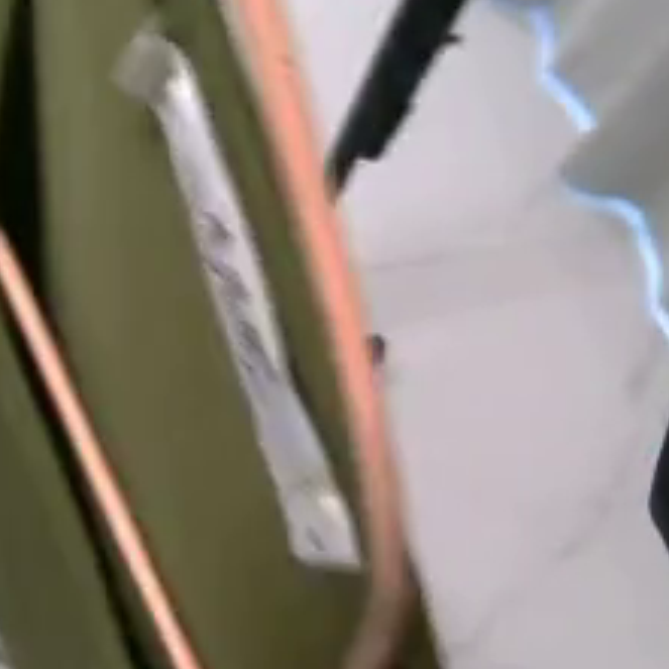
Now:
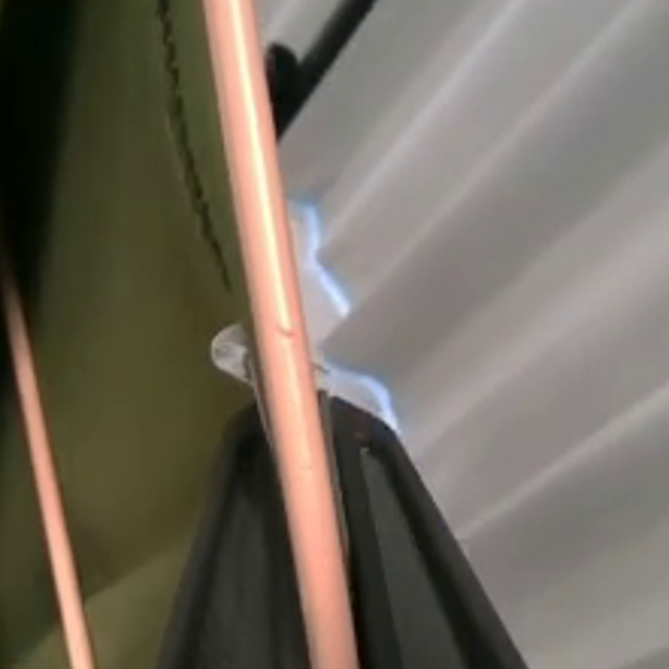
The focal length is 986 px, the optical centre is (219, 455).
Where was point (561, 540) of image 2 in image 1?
out of view
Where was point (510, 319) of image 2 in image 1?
out of view
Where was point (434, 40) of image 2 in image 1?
out of view
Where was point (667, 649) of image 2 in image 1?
out of view
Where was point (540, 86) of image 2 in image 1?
out of view
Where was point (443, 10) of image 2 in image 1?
out of view
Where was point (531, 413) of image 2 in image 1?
out of view
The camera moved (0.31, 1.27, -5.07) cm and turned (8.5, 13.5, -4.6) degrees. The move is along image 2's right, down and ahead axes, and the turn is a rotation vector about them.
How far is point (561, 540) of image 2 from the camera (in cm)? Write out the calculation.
Match in image 1: out of view, so can't triangulate
Depth by eye: about 132.4 cm
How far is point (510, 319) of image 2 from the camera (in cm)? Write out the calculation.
Match in image 1: out of view, so can't triangulate
Depth by eye: about 138.4 cm
